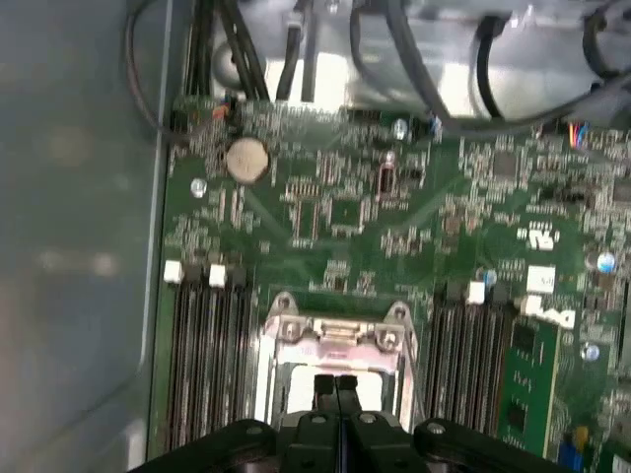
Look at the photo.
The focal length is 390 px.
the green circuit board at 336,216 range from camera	0.189 metres
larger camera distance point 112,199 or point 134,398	Point 134,398
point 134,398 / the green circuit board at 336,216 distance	0.128 metres
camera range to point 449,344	0.186 metres
